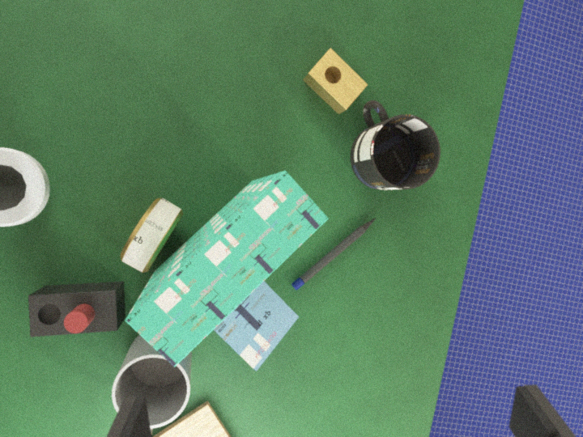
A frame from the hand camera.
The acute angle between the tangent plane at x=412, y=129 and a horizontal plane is 89 degrees.
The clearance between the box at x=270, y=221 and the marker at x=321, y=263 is 8.2 cm.
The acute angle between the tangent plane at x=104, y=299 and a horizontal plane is 0 degrees.
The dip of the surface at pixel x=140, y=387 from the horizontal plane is 90 degrees.
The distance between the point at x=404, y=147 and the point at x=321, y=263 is 19.7 cm.
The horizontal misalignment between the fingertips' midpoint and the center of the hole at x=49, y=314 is 20.9 cm.
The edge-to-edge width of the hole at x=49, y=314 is 2.3 cm.
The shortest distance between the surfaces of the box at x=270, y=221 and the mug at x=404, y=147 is 11.4 cm.
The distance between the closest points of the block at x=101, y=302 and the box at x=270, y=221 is 3.9 cm.
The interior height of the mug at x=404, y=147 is 7.4 cm.
